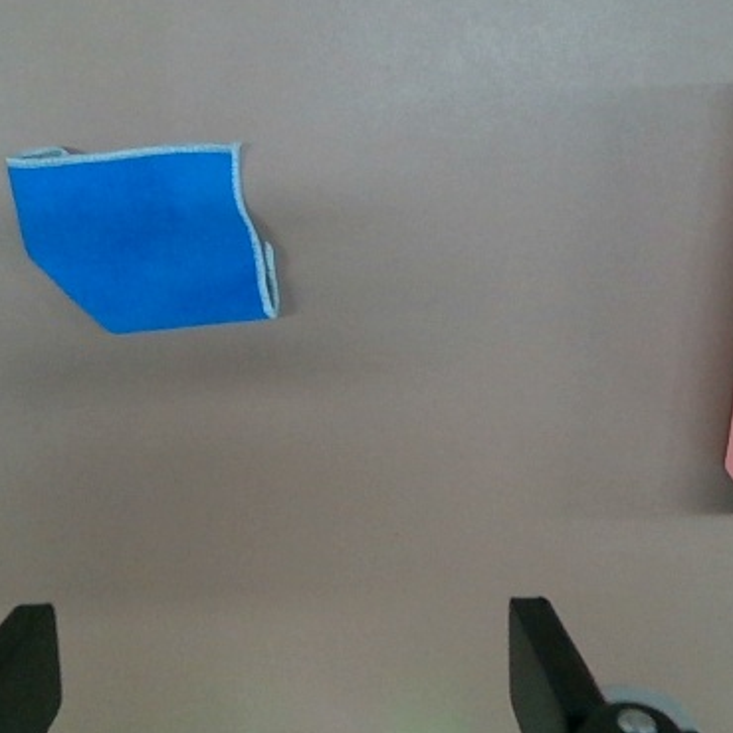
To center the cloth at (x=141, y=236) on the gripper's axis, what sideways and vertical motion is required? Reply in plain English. Translate 12.8 cm to the left and 8.3 cm up.
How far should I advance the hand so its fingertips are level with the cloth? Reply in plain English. 40.7 cm or so.
